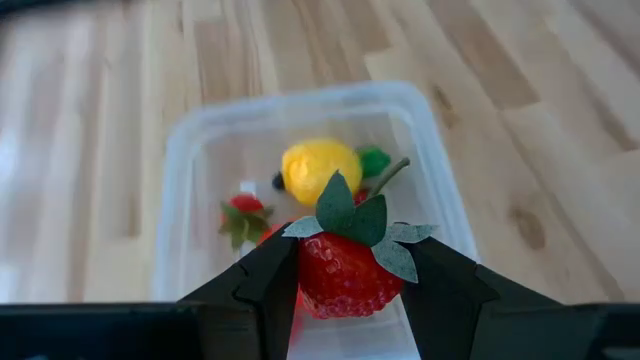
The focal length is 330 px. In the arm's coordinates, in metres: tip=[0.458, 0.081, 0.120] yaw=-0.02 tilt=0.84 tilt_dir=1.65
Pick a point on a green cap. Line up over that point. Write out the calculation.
Green cap: at (351, 212)
Going straight down, the gripper lands at: (352, 239)
Gap right in the picture ≈ 0.001 m
Gap up in the picture ≈ 0.003 m
Picture right, in the arm's axes = (cos(yaw), sin(yaw)) = (cos(-0.02), sin(-0.02)) = (1.000, -0.020)
Picture up, in the arm's axes = (-sin(yaw), cos(yaw)) = (0.020, 1.000)
Move = gap right * picture right + gap up * picture up = 0.001 * (1.000, -0.020) + 0.003 * (0.020, 1.000) = (0.001, 0.003) m
Target = tip + move = (0.458, 0.081) + (0.001, 0.003) = (0.459, 0.084) m
Distance to move = sqrt(0.001^2 + 0.003^2) = 0.003 m
Lined up to begin with (within 0.02 m)? 0.003 < 0.02, so yes
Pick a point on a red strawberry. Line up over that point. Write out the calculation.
Red strawberry: at (345, 278)
Going straight down, the gripper lands at: (352, 239)
Gap right in the picture ≈ -0.002 m
Gap up in the picture ≈ -0.016 m
Picture right, in the arm's axes = (cos(yaw), sin(yaw)) = (cos(-0.02), sin(-0.02)) = (1.000, -0.020)
Picture up, in the arm's axes = (-sin(yaw), cos(yaw)) = (0.020, 1.000)
Move = gap right * picture right + gap up * picture up = -0.002 * (1.000, -0.020) + (-0.016) * (0.020, 1.000) = (-0.002, -0.016) m
Target = tip + move = (0.458, 0.081) + (-0.002, -0.016) = (0.456, 0.065) m
Distance to move = sqrt((-0.002)^2 + (-0.016)^2) = 0.016 m
Lined up to begin with (within 0.02 m)? 0.016 < 0.02, so yes
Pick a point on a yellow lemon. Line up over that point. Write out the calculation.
Yellow lemon: at (321, 167)
Going straight down, the gripper lands at: (352, 239)
Gap right in the picture ≈ -0.019 m
Gap up in the picture ≈ 0.075 m
Picture right, in the arm's axes = (cos(yaw), sin(yaw)) = (cos(-0.02), sin(-0.02)) = (1.000, -0.020)
Picture up, in the arm's axes = (-sin(yaw), cos(yaw)) = (0.020, 1.000)
Move = gap right * picture right + gap up * picture up = -0.019 * (1.000, -0.020) + 0.075 * (0.020, 1.000) = (-0.017, 0.075) m
Target = tip + move = (0.458, 0.081) + (-0.017, 0.075) = (0.441, 0.156) m
Distance to move = sqrt((-0.017)^2 + 0.075^2) = 0.077 m
Lined up to begin with (within 0.02 m)? 0.077 >= 0.02, so no
